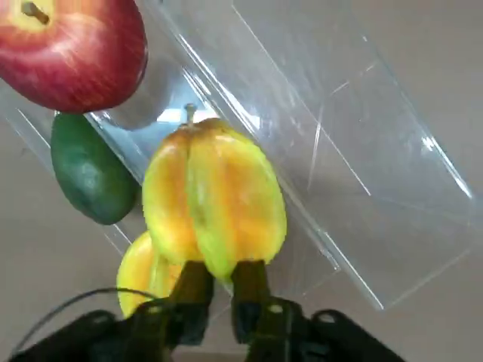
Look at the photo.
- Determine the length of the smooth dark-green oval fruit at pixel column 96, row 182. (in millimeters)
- 87 millimeters.
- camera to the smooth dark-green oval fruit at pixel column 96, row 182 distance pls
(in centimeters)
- Close to 21.7 centimeters.
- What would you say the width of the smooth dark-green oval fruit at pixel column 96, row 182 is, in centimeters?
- Around 4.6 centimeters, I'd say.
